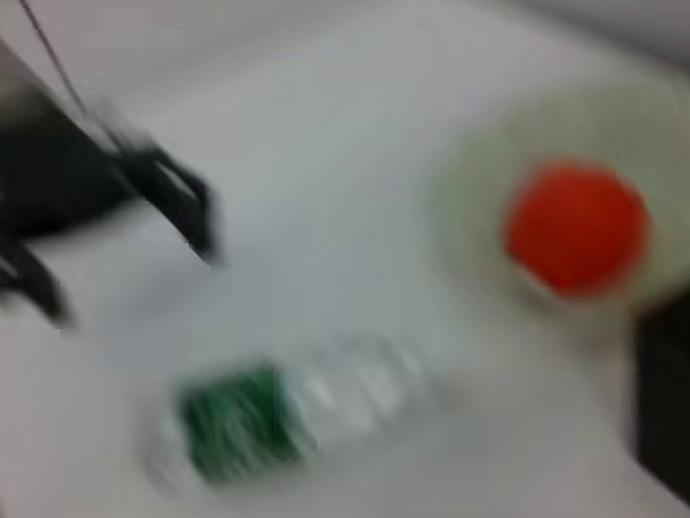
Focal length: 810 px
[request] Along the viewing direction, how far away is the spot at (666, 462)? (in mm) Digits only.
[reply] 386
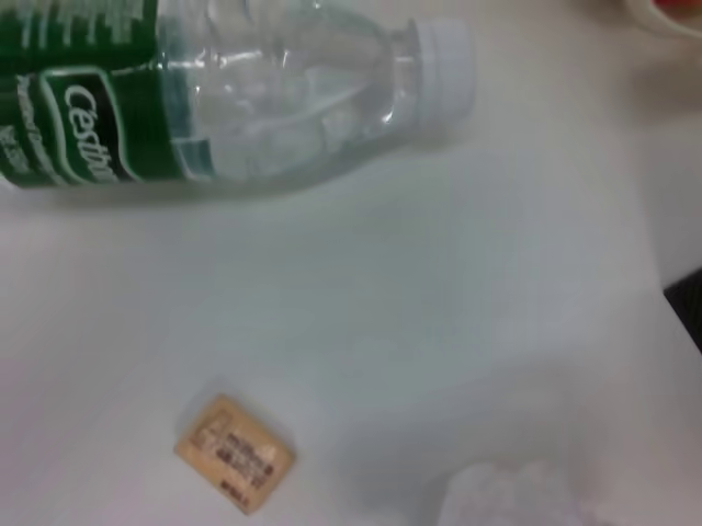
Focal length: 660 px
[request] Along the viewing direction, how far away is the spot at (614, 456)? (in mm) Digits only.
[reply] 222
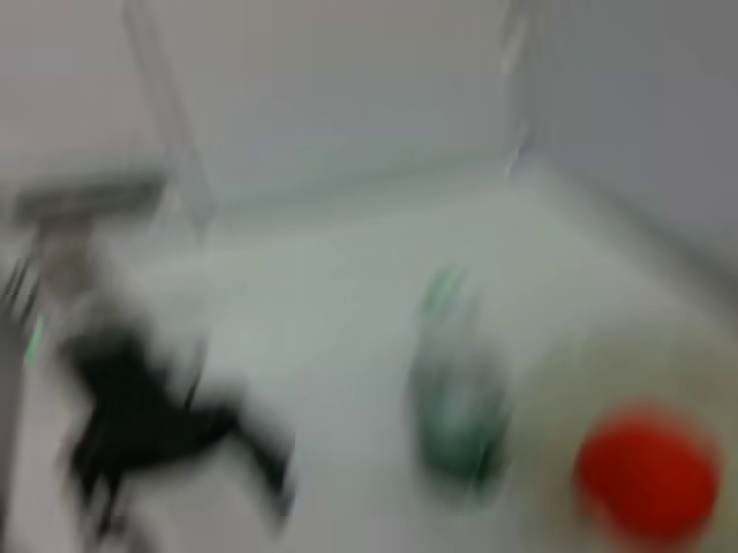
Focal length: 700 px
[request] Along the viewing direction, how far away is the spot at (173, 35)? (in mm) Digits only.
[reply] 702
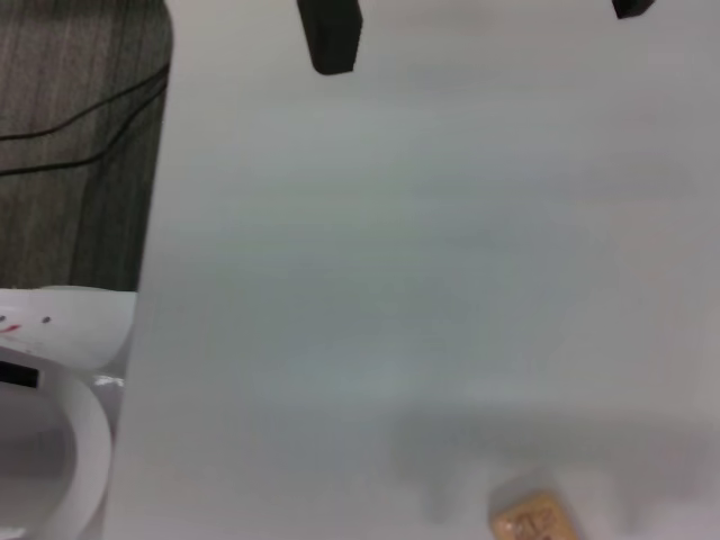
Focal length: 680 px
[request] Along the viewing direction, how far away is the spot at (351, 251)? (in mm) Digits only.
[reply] 261
